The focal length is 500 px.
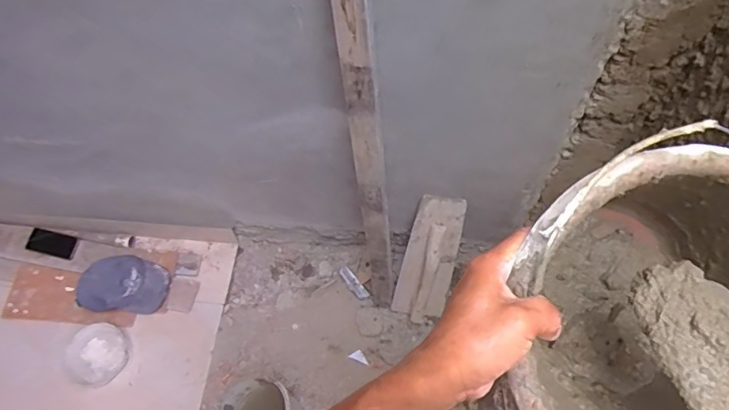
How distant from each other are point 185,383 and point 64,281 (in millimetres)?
483

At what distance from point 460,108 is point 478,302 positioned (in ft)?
2.389

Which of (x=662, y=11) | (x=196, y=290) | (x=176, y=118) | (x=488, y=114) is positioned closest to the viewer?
(x=662, y=11)

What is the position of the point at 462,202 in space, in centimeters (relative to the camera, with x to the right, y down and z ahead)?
(23.7, -0.7, 119.6)

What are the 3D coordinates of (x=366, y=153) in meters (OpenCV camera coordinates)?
(0.004, -0.094, 0.917)

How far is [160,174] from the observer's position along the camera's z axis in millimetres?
1390

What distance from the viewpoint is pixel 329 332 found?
4.699ft

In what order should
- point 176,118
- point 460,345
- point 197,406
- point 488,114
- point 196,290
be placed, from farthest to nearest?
point 196,290 > point 197,406 > point 176,118 > point 488,114 > point 460,345

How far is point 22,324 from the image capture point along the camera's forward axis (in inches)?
56.12

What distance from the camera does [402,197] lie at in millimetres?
1245

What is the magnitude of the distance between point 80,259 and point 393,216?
3.086ft

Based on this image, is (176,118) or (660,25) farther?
(176,118)

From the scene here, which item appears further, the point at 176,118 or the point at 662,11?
the point at 176,118

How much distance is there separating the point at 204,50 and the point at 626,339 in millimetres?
901

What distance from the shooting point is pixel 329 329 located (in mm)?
1435

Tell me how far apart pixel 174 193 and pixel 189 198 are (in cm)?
4.6

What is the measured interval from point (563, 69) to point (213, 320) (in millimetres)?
1145

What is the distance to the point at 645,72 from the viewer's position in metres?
0.810

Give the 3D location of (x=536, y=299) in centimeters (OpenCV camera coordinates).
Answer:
(11.5, 6.3, 33.1)

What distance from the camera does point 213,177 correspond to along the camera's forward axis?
144.3 centimetres

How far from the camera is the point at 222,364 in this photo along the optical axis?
1.399 metres

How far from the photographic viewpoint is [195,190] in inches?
58.09

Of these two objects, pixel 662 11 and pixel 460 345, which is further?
pixel 662 11
